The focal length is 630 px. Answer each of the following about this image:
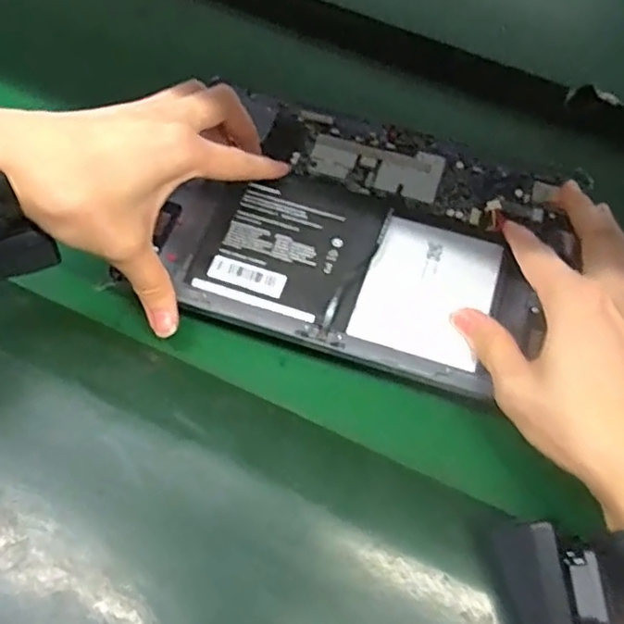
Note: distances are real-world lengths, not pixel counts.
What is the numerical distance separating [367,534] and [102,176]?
20.8cm

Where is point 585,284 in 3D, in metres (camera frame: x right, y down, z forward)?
(0.129, -0.013, 0.299)

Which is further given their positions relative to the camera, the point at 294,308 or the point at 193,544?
the point at 294,308

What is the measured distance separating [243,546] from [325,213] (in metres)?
0.195

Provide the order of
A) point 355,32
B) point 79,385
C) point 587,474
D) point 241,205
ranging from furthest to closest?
point 355,32, point 241,205, point 79,385, point 587,474

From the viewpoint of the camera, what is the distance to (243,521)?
309mm

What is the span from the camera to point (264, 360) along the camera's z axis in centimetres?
36.3

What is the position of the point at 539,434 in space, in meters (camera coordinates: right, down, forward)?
(0.100, 0.054, 0.279)

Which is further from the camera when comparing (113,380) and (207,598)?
(113,380)

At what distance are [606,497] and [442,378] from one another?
0.106 meters

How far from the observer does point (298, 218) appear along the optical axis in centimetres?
38.1

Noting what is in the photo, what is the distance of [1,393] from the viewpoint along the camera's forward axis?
0.331 metres

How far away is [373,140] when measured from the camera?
0.414 metres

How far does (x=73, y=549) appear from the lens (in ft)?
0.990

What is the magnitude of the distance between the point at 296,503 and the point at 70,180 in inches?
7.22

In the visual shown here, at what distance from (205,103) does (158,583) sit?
0.245m

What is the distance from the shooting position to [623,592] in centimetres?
23.3

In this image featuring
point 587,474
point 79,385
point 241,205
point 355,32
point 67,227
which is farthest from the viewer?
point 355,32

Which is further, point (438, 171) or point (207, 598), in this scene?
point (438, 171)

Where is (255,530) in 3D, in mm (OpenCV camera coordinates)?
(-27, 106, 306)

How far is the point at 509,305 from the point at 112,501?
23.8 centimetres

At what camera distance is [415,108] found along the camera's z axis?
530mm

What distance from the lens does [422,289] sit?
362 mm
